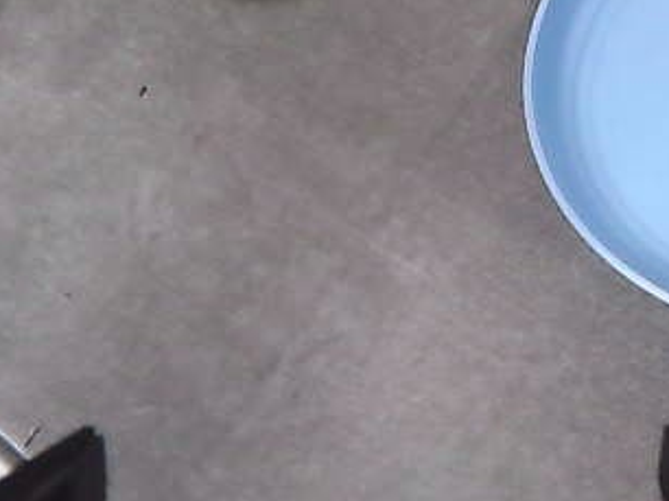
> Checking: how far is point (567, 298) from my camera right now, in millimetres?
344 millimetres
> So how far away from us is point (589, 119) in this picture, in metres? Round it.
0.36 metres
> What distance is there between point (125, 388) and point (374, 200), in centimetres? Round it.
12 centimetres
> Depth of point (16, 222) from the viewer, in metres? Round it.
0.45 metres
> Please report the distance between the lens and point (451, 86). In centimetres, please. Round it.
39 centimetres
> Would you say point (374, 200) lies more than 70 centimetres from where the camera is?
no
